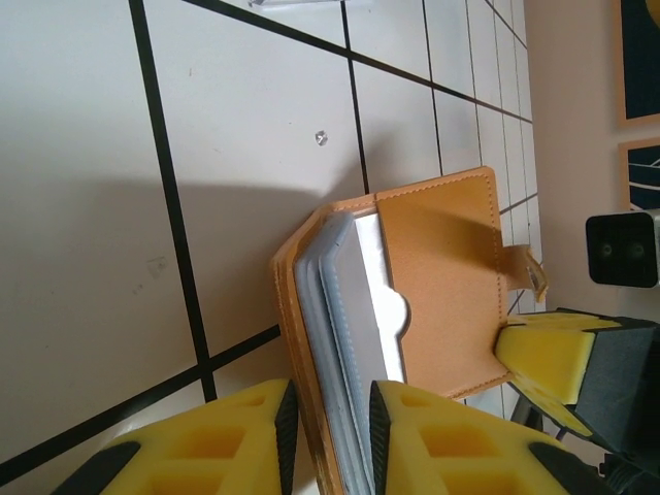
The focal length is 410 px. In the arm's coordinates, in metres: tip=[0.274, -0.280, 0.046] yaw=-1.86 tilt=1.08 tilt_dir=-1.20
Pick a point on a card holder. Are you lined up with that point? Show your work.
Card holder: at (443, 278)
Going straight down, the gripper lands at: (330, 397)
Gap right in the picture: about 0.094 m
Gap up in the picture: about 0.030 m
Picture right, in the arm's axes = (cos(yaw), sin(yaw)) = (cos(-1.86), sin(-1.86)) = (-0.285, -0.958)
Picture up, in the arm's axes = (-sin(yaw), cos(yaw)) = (0.958, -0.285)
Move = gap right * picture right + gap up * picture up = 0.094 * (-0.285, -0.958) + 0.030 * (0.958, -0.285) = (0.002, -0.099) m
Goal = tip + move = (0.274, -0.280) + (0.002, -0.099) = (0.276, -0.379) m
Length of the move = sqrt(0.002^2 + (-0.099)^2) = 0.099 m
Lined up (within 0.02 m)? 0.099 >= 0.02, so no
